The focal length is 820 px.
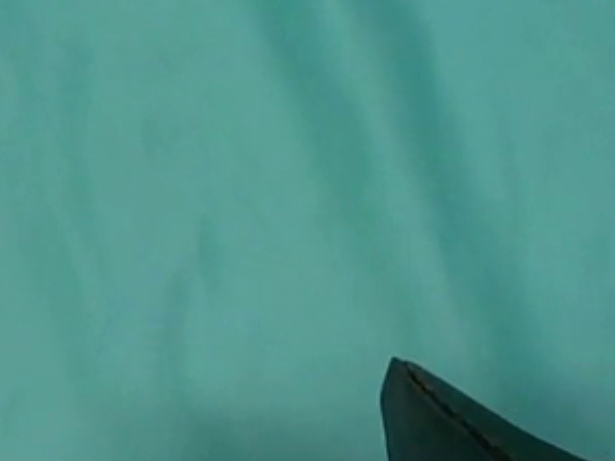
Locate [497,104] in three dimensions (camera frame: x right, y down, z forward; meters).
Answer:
(0.052, -0.034, 0.238)

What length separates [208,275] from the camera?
9.76 inches

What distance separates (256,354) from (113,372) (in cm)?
4.7

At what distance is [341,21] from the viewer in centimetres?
24.6

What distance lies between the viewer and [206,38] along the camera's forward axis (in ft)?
0.825

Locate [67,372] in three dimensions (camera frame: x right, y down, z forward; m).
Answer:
(-0.077, 0.046, 0.253)

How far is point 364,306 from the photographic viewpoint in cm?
24.0

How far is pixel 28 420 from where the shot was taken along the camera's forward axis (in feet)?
0.836

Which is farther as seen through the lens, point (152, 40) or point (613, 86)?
point (152, 40)

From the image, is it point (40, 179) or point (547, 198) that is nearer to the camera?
point (547, 198)

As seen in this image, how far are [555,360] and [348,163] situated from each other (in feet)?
0.262

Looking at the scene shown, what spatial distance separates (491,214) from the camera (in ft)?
0.775

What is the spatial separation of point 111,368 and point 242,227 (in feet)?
0.202

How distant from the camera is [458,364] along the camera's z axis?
0.772 feet

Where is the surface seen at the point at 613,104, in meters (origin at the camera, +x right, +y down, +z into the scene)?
(0.081, -0.033, 0.233)

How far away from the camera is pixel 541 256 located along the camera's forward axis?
0.767 ft

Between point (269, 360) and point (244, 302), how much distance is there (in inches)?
0.75

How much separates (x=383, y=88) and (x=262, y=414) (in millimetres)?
102

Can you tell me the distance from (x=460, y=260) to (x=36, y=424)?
0.143 meters

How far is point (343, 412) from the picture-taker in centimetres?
23.9
